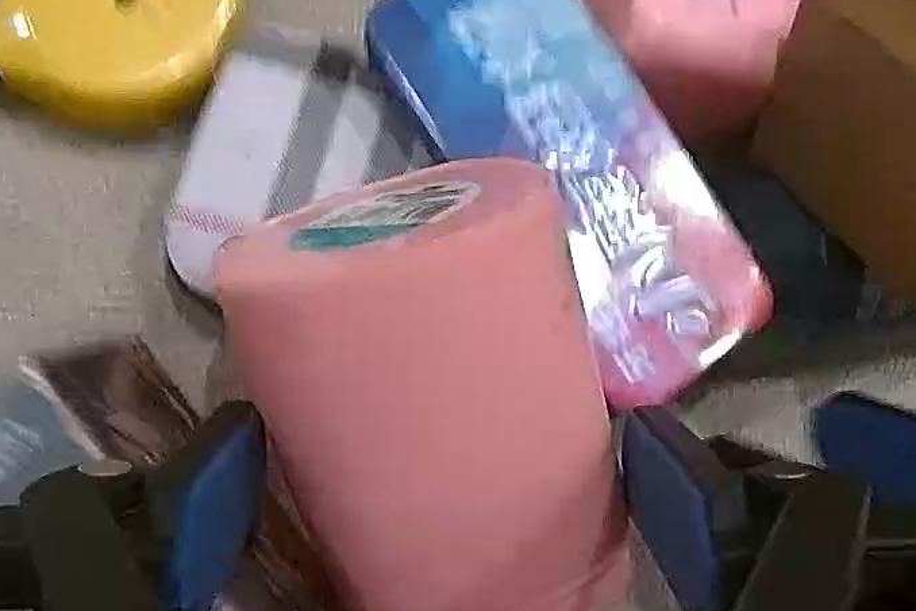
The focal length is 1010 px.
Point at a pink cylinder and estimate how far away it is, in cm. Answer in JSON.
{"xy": [408, 335], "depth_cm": 12.6}
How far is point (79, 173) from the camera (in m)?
0.196
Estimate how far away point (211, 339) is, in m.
0.191
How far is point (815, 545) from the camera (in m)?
0.084
